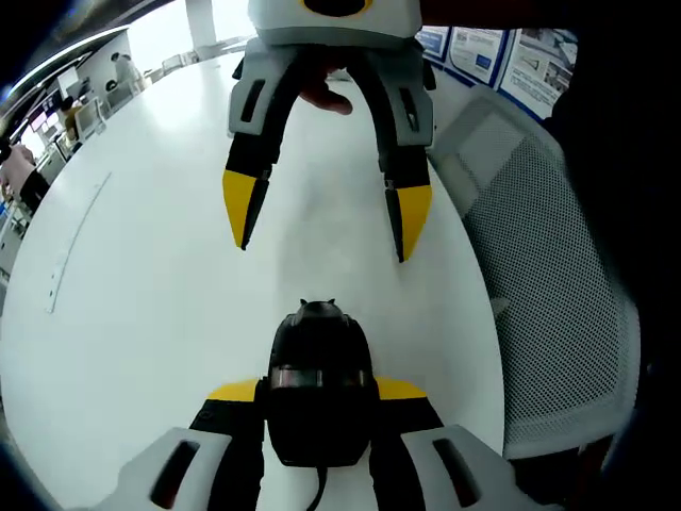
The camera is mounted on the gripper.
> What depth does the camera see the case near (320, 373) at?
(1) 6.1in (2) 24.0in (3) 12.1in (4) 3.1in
4
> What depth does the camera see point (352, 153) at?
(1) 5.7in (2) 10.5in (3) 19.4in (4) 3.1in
2
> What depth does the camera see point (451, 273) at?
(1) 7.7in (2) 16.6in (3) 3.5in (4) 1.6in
1
